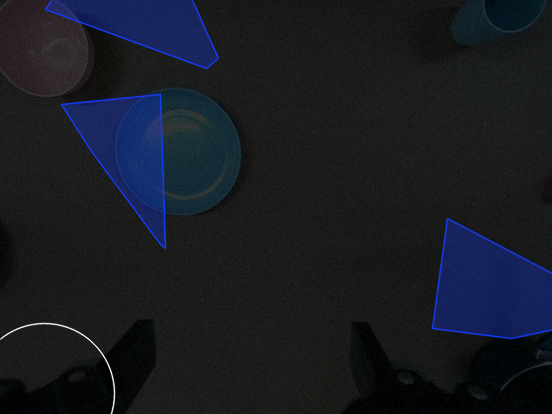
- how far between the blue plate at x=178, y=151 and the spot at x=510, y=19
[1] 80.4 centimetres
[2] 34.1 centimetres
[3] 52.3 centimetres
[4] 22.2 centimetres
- 3
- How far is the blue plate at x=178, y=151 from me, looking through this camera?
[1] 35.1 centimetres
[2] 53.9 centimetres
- 2
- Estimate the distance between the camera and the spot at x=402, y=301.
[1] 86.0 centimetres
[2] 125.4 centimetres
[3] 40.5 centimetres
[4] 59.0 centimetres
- 4
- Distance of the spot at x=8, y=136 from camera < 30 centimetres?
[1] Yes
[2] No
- 2
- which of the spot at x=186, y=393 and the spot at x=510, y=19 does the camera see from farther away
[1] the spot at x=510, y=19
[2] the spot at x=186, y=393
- 2
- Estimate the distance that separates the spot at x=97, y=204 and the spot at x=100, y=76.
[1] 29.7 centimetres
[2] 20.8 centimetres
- 2
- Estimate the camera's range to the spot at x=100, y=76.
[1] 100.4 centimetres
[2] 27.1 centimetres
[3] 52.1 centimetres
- 3
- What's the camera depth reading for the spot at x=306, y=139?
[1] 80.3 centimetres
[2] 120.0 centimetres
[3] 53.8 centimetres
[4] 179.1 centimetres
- 3
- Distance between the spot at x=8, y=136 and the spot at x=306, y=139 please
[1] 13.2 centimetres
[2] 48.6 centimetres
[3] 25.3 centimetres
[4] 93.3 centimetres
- 2
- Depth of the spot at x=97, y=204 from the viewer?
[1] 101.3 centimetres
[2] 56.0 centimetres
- 2
